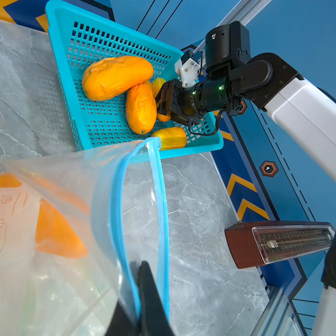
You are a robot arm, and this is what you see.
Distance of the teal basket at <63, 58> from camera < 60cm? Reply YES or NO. YES.
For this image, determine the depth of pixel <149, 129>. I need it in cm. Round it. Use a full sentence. Relative to the camera, pixel <149, 129> sits at a depth of 40cm.
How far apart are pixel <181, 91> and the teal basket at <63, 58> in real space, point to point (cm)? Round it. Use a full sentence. The Euclidean distance from pixel <181, 91> to the teal basket at <63, 58> measures 24cm.
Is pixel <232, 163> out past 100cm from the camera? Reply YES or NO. NO.
